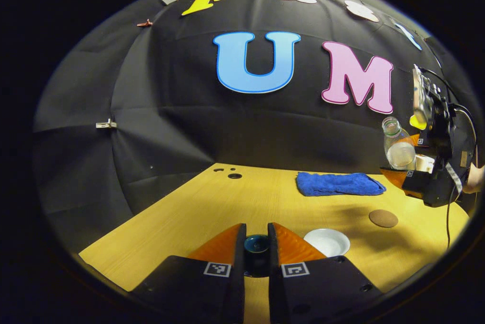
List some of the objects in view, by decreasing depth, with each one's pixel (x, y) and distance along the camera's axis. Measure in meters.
1. blue letter U: [232, 72], 0.489 m
2. blue towel: [358, 183], 0.468 m
3. white bowl: [330, 242], 0.200 m

